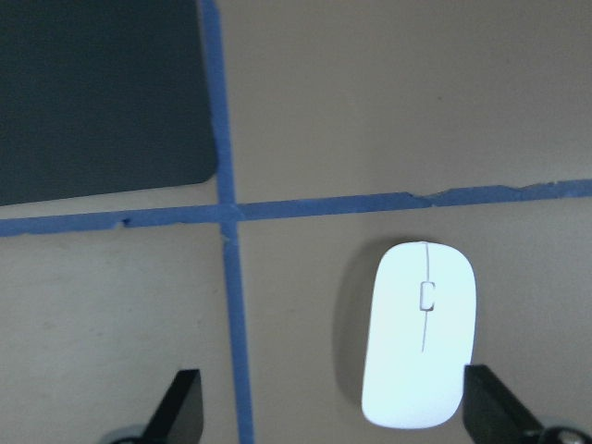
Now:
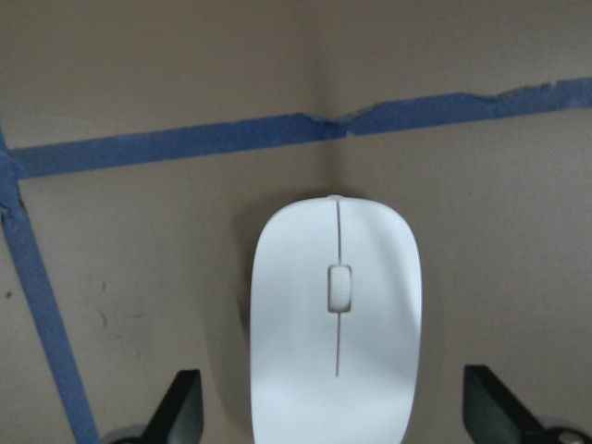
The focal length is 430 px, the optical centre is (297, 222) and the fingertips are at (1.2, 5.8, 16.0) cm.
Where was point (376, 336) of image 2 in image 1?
[448, 328]
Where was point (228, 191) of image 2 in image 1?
[359, 236]
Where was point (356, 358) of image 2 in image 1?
[435, 341]
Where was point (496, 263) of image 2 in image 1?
[521, 291]
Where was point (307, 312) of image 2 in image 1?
[406, 309]
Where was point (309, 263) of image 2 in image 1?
[409, 279]
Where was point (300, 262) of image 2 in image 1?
[403, 278]
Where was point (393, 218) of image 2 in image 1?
[460, 256]
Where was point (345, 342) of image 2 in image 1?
[429, 330]
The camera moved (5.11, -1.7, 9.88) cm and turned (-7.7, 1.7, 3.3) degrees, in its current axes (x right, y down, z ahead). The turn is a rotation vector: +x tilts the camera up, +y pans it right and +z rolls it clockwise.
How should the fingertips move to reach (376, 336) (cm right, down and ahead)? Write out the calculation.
Same point in image 1: (448, 328)
Lens distortion: small
With the camera's turn undone = (448, 328) rotated by (7.7, -1.7, -3.3) degrees = (435, 259)
Parallax in y = 259 - 336 = -77 px
Pixels from centre = 259 - 222 = 37 px
Depth = (focal length × move down - pixels from centre × move ahead) / parallax = (430 × (-1.7) - 37 × 9.88) / (-77) = (-731 - 365.56) / (-77) = -1096.56 / (-77) = 14.2 cm
Right of the camera = (x - centre x) × depth / focal length = (376 - 297) × 14.2 / 430 = 2.6 cm
Down from the camera = (y - centre y) × depth / focal length = (336 - 222) × 14.2 / 430 = 3.8 cm
Offset = (right, down, depth) - fingertips = (2.6, 3.8, 14.2) - (1.2, 5.8, 16.0) = (1.4, -2.0, -1.8) cm
Between the fingers? no
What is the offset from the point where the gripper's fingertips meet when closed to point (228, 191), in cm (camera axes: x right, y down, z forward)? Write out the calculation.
Same point in image 1: (359, 236)
Lens distortion: small
With the camera's turn undone = (359, 236) rotated by (7.7, -1.7, -3.3) degrees = (345, 175)
Parallax in x = 345 - 228 = 117 px
Pixels from centre = 345 - 297 = 48 px
Depth = (focal length × move right - pixels from centre × move ahead) / parallax = (430 × 5.11 - 48 × 9.88) / 117 = (2197.3 - 474.24) / 117 = 1723.06 / 117 = 14.7 cm
Right of the camera = (x - centre x) × depth / focal length = (228 - 297) × 14.7 / 430 = -2.4 cm
Down from the camera = (y - centre y) × depth / focal length = (191 - 222) × 14.7 / 430 = -1.1 cm
Offset = (right, down, depth) - fingertips = (-2.4, -1.1, 14.7) - (1.2, 5.8, 16.0) = (-3.6, -6.9, -1.3) cm
Between the fingers? no
